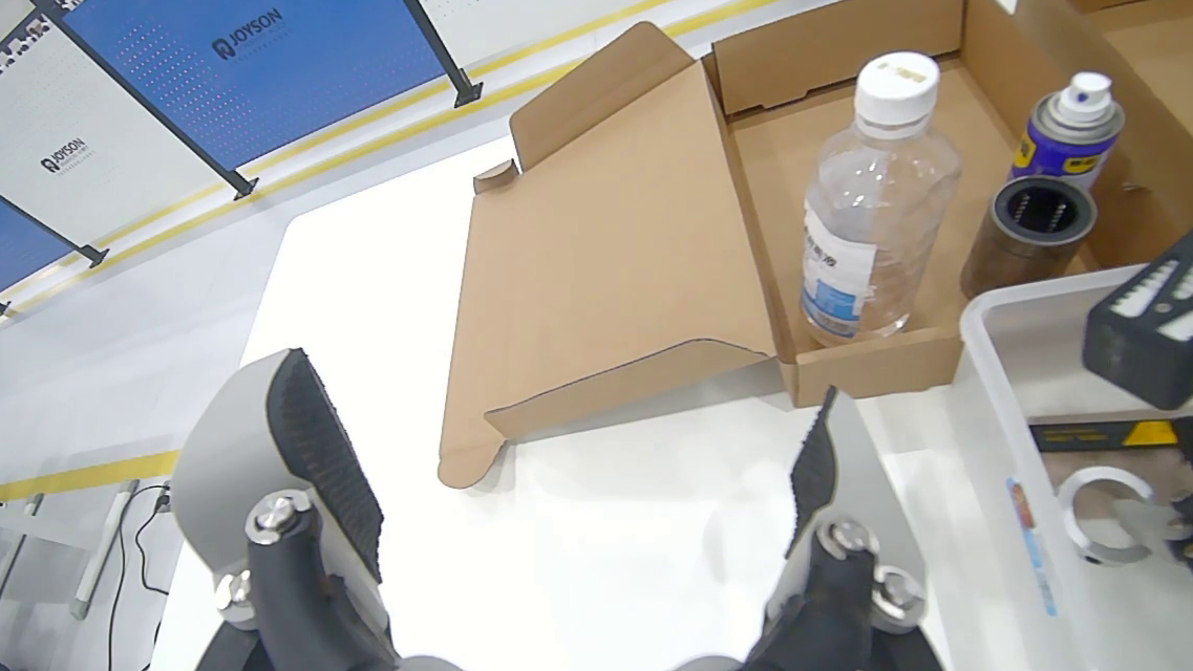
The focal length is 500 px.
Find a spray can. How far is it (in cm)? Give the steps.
Pixel: (1074, 126)
Edge pixels: (1054, 177), (1095, 73)
Apparent size = √((1095 - 1054)² + (177 - 73)²) = 112 px
Real size ≈ 5.4 cm
Distance = focal length × real size / apparent size = 500 × 5.4 / 112 = 24.1 cm
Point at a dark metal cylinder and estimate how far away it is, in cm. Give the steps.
Pixel: (1037, 222)
Edge pixels: (982, 224), (1069, 261)
Apparent size = √((1069 - 982)² + (261 - 224)²) = 95 px
Real size ≈ 4.8 cm
Distance = focal length × real size / apparent size = 500 × 4.8 / 95 = 25.3 cm
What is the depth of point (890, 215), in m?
0.23
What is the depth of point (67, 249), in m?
3.00
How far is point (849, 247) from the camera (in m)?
0.25
